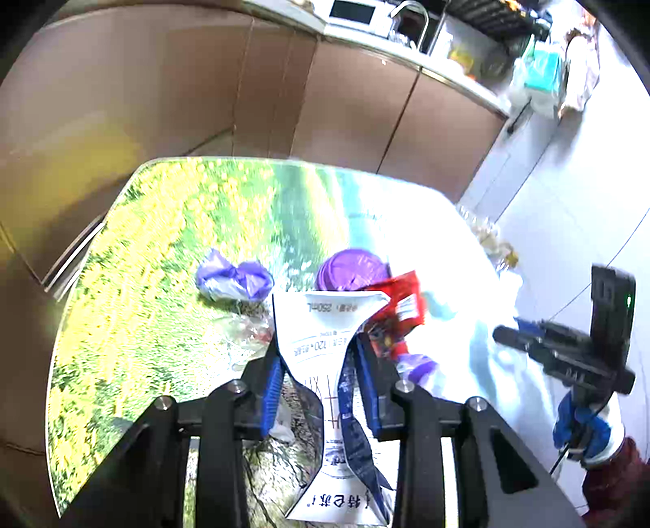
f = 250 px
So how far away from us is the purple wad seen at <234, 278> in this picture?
18.9 centimetres.
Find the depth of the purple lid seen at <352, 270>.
24.1 centimetres.
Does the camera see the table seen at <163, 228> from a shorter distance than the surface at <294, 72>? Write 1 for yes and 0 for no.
1
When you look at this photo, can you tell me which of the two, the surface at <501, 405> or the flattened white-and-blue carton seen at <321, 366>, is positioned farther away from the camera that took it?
The surface at <501, 405>.
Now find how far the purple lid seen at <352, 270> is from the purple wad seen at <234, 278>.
11.2 centimetres.
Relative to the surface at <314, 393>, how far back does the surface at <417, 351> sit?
12.8 centimetres.
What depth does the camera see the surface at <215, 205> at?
28.0 centimetres.
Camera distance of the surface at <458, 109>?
79.5 centimetres.
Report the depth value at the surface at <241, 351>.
18.4 centimetres.
